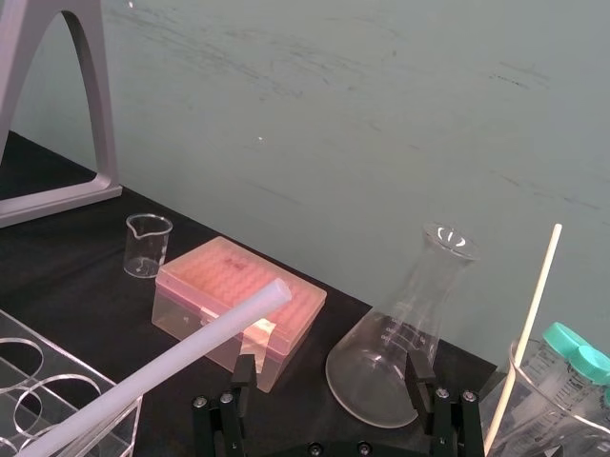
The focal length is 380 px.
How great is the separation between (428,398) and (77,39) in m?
0.402

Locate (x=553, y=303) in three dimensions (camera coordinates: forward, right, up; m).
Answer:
(0.607, 0.399, -0.112)

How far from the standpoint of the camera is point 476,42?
52.9 cm

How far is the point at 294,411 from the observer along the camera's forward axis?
0.892 ft

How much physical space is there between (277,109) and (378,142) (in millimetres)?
186

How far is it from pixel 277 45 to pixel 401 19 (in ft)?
0.662

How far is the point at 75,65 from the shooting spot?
76.1 cm

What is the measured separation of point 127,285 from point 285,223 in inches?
16.33

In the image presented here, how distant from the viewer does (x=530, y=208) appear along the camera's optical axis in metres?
0.574

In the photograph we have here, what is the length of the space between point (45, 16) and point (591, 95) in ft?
2.065

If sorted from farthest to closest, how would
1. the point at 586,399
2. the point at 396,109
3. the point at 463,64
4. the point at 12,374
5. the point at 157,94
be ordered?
the point at 157,94 → the point at 396,109 → the point at 463,64 → the point at 586,399 → the point at 12,374

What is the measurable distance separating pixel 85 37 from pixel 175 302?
25.7 cm

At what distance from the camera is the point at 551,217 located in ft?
1.864

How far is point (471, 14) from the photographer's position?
52.1 centimetres

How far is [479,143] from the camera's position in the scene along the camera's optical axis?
569 mm

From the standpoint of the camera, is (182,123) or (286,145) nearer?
(286,145)

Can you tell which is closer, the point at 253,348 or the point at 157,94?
the point at 253,348

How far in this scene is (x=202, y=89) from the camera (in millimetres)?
691

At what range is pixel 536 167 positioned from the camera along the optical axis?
0.554 meters

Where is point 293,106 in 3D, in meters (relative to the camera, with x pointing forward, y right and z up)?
(0.646, -0.027, 0.222)

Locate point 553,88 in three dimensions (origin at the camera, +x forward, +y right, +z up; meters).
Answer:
(0.516, 0.339, 0.204)

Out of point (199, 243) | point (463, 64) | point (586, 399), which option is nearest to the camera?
point (586, 399)
